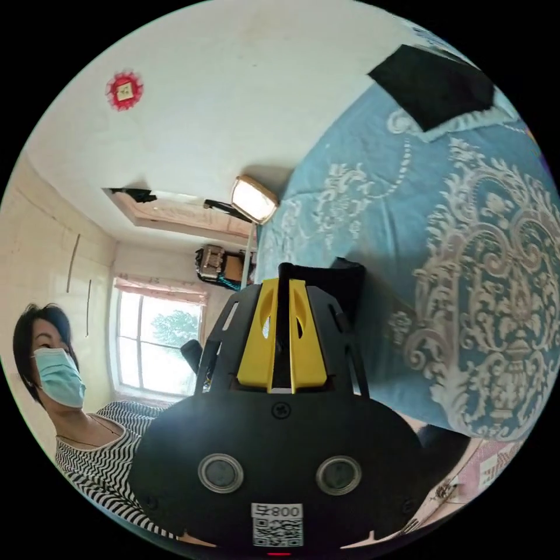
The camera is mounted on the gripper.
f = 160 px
1. what depth is the point at (296, 203) at
(in feet)
3
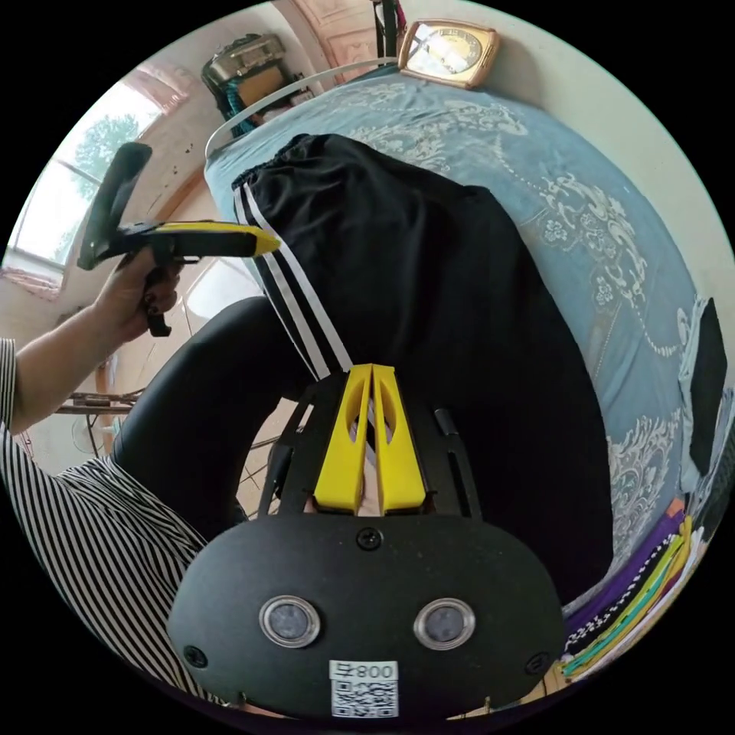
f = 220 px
2. what depth is the point at (357, 184) at
(in feet)
1
